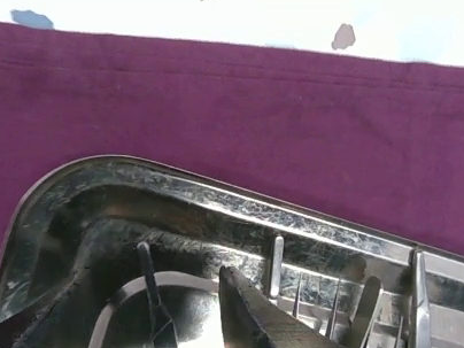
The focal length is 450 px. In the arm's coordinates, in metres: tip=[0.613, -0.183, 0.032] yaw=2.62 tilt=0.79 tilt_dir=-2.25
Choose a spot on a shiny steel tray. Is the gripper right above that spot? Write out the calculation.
Shiny steel tray: at (84, 218)
Going straight down, the gripper lands at: (154, 268)
Error right in the picture: about -0.024 m
Error up in the picture: about 0.017 m
Picture right, in the arm's axes = (cos(yaw), sin(yaw)) = (cos(2.62), sin(2.62)) = (-0.867, 0.498)
Picture up, in the arm's axes = (-sin(yaw), cos(yaw)) = (-0.498, -0.867)
Move = error right * picture right + error up * picture up = -0.024 * (-0.867, 0.498) + 0.017 * (-0.498, -0.867) = (0.012, -0.027) m
Target = tip + move = (0.613, -0.183) + (0.012, -0.027) = (0.625, -0.210) m
Distance to move = sqrt(0.012^2 + (-0.027)^2) = 0.030 m
Lined up (within 0.02 m)? 0.030 >= 0.02, so no
